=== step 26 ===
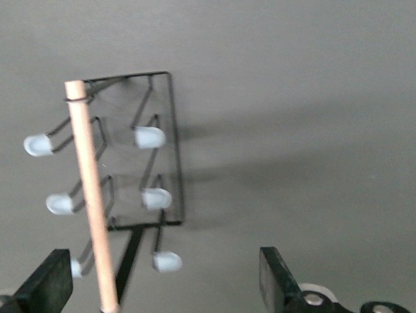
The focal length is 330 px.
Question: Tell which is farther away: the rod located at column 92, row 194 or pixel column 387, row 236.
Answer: Pixel column 387, row 236.

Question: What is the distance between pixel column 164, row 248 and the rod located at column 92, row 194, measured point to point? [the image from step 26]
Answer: 257 mm.

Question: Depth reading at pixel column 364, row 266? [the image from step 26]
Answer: 530 mm.

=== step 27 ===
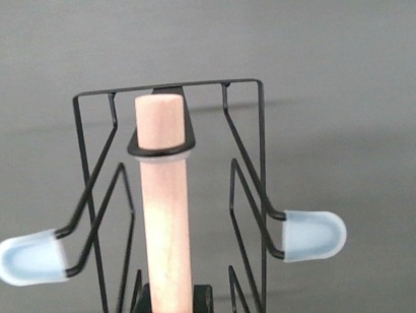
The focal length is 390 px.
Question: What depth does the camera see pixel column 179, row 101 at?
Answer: 109 mm.

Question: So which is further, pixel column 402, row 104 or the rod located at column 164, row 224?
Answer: Pixel column 402, row 104.

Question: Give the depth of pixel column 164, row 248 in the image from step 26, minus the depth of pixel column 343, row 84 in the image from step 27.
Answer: 67 mm.

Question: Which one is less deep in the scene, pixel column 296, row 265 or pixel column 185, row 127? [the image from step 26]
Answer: Pixel column 185, row 127.

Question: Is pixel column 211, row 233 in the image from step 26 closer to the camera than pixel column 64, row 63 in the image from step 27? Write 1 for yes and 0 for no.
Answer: 0

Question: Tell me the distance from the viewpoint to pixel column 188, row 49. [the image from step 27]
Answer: 429 mm.

